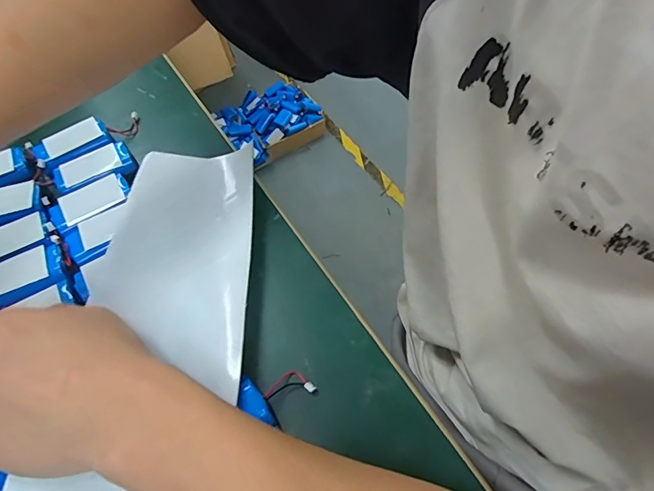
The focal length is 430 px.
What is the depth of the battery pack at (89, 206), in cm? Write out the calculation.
Edges: (50, 219), (126, 182)
Physical size ≈ 7.4 cm
Size in pixels = √((126 − 50)² + (219 − 182)²) = 85 px
Depth = focal length × physical size ÷ size in pixels = 430 × 7.4 ÷ 85 = 37.4 cm
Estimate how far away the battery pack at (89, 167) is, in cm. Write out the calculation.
Edges: (53, 179), (132, 155)
Physical size ≈ 7.6 cm
Size in pixels = √((132 − 53)² + (179 − 155)²) = 83 px
Depth = focal length × physical size ÷ size in pixels = 430 × 7.6 ÷ 83 = 39.4 cm
